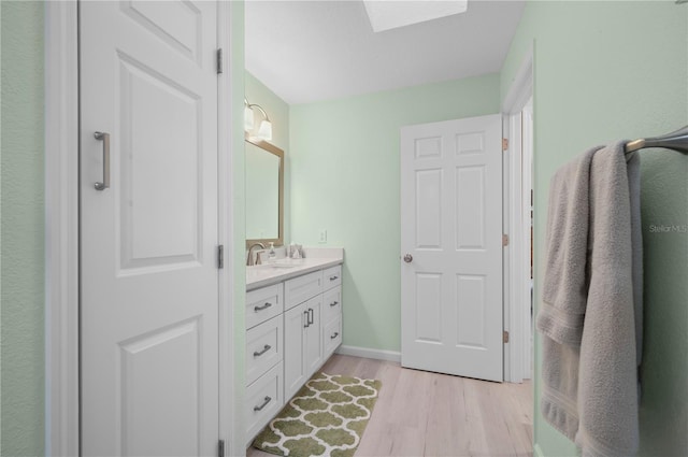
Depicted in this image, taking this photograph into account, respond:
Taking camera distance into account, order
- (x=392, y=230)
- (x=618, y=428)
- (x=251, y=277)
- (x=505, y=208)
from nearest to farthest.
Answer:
(x=618, y=428) → (x=251, y=277) → (x=505, y=208) → (x=392, y=230)

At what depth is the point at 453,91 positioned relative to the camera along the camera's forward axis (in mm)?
2523

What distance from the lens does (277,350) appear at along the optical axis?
1750 mm

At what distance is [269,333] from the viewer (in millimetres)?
1660

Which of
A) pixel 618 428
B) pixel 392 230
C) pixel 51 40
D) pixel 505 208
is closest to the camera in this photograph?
pixel 618 428

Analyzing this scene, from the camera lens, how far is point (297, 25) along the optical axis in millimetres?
1823

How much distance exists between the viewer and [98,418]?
80 centimetres

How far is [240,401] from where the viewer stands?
1.31 meters

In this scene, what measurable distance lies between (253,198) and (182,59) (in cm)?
145

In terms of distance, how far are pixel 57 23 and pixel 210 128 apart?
1.64 feet

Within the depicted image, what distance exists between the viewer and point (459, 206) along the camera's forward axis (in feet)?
7.77

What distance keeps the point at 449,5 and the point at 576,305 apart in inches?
68.7

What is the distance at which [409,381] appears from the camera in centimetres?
229

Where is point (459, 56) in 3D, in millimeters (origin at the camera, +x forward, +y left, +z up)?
(2184, -838, 1247)

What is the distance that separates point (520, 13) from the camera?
68.5 inches

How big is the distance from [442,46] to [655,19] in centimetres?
158

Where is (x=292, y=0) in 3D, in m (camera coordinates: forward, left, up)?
(1.62, 0.27, 1.23)

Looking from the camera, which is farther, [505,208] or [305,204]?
[305,204]

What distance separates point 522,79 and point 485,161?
65 cm

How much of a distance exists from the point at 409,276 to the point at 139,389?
198 cm

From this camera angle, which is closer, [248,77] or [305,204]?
[248,77]

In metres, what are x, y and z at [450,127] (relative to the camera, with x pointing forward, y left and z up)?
(2.39, -0.85, 0.80)
